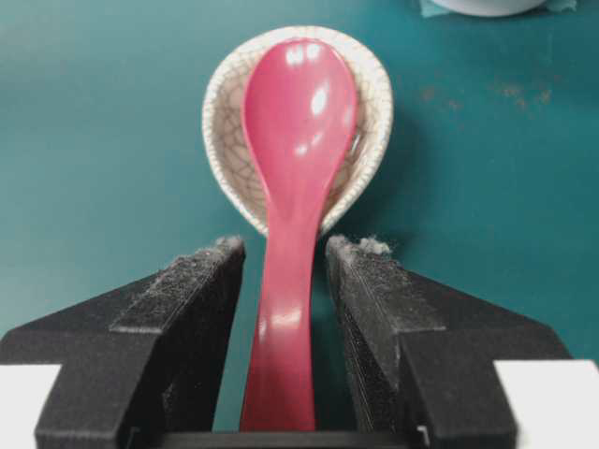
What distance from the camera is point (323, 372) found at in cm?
17.5

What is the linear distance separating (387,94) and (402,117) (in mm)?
32

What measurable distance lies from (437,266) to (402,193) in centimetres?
3.1

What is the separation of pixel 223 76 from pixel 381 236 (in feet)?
0.26

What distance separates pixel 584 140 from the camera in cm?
21.9

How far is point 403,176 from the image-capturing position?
0.705 feet

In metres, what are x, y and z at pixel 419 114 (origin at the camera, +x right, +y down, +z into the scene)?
(0.047, -0.045, 0.232)

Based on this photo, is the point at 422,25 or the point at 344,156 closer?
the point at 344,156

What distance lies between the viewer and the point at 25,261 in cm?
20.4

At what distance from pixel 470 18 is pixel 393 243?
12.4cm

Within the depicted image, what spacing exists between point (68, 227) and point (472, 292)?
137 mm

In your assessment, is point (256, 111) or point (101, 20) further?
point (101, 20)

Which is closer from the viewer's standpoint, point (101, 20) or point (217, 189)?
point (217, 189)

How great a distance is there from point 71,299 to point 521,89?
0.18m

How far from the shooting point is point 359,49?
212 mm

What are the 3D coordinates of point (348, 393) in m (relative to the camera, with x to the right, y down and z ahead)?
(0.015, 0.045, 0.171)

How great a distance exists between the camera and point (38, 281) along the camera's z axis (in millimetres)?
199

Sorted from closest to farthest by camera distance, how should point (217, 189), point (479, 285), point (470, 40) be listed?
1. point (479, 285)
2. point (217, 189)
3. point (470, 40)

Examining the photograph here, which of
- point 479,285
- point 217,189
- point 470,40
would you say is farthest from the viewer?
point 470,40

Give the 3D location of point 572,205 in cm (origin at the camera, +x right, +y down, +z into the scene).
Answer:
(9.2, -0.9, 20.3)

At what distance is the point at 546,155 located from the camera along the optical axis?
0.22 meters

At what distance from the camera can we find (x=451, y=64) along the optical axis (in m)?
0.25

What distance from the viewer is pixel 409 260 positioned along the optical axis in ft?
0.64
